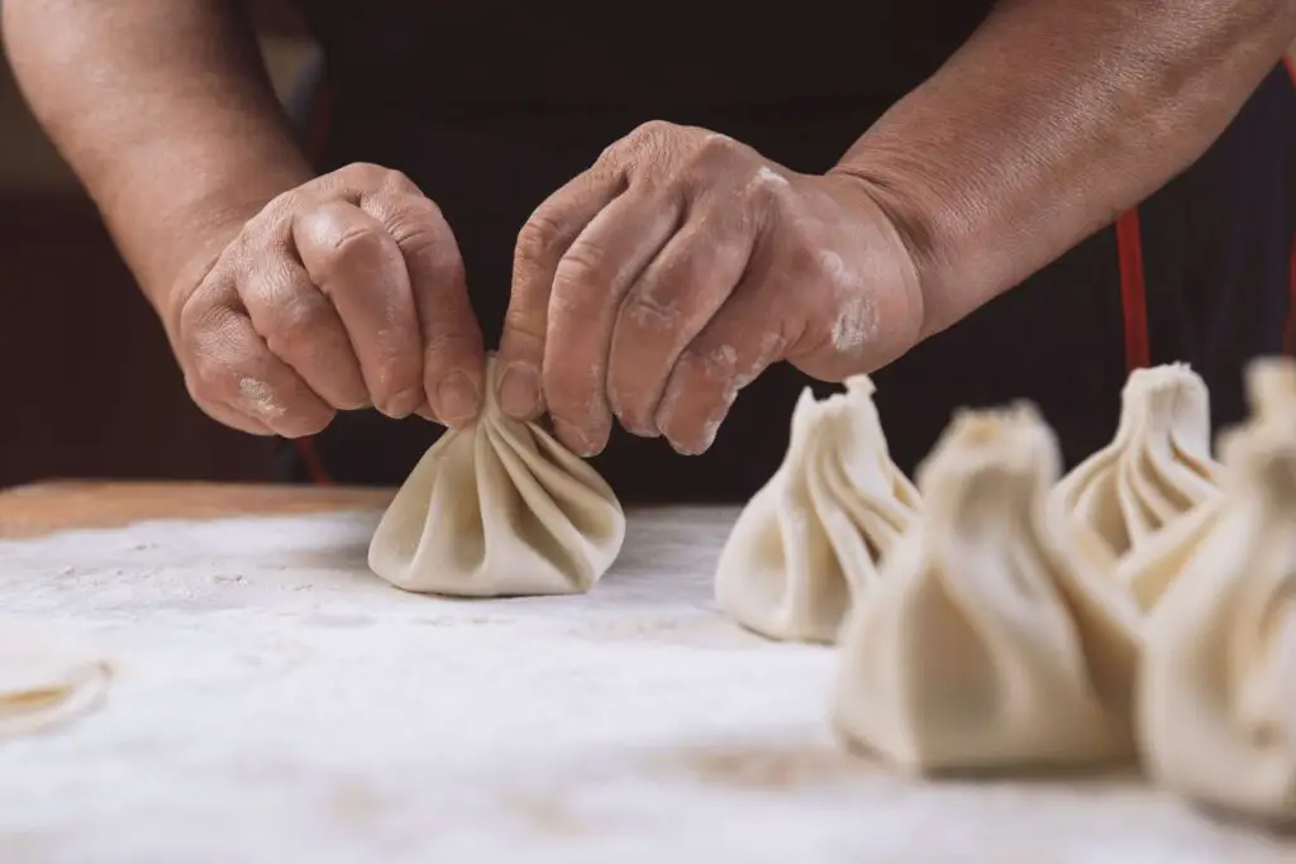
Input: Is the dumpling near (987, 619) nearer than 0.21 m to the camera or not? Write 1 for yes and 0 for no.
Output: 0
Input: Is the spot at (454, 456) nearer than 0.42 m to the camera or not? Write 1 for yes and 0 for no.
Output: 0
Input: Is the spot at (925, 256) nearer than 0.4 m to the camera or not? Write 1 for yes and 0 for no.
Output: 0
Input: Is the spot at (391, 343) nearer than 1.4 m to the camera or not? Write 1 for yes and 0 for no.
Output: 1
